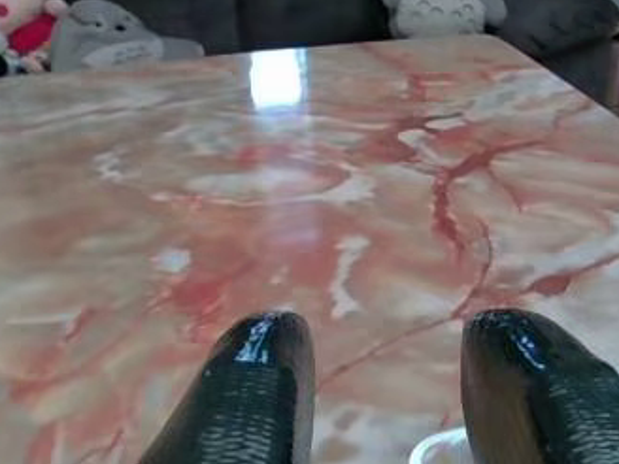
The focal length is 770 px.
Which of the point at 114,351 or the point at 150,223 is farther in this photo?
the point at 150,223

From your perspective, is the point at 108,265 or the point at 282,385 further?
the point at 108,265

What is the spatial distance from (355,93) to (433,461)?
460 millimetres

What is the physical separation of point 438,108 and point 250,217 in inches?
9.08

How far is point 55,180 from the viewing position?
516mm

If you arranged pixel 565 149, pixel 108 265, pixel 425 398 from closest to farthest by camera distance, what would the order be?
pixel 425 398 < pixel 108 265 < pixel 565 149

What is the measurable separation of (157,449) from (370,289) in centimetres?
27.8

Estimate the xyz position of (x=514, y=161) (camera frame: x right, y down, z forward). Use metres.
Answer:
(0.129, -0.044, 0.479)

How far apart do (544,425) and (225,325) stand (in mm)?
262

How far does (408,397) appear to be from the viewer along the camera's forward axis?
0.27 m

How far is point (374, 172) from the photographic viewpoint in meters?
0.48

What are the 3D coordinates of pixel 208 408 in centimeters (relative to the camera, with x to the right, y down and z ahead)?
(-0.9, 1.6, 7.0)

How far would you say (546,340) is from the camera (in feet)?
0.27

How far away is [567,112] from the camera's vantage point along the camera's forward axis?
0.57m

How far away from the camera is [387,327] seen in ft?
1.02

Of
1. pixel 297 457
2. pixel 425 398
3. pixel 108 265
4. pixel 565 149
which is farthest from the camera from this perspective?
pixel 565 149

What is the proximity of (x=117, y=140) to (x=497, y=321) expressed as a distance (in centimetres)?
53.0

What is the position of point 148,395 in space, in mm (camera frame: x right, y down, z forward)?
(-60, 61, 283)

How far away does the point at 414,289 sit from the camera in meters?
0.34

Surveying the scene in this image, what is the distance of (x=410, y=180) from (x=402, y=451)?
24.4cm

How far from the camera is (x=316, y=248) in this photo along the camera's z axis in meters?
0.39

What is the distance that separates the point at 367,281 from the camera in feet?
1.14
